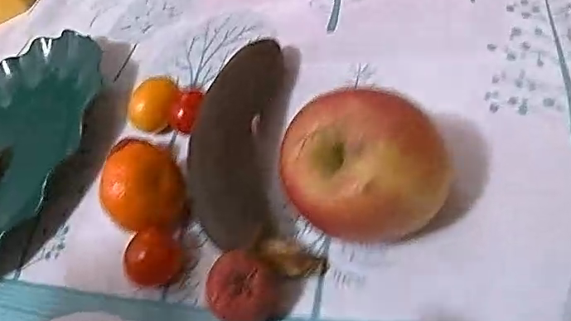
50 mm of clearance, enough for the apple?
No.

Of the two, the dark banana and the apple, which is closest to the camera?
The apple.

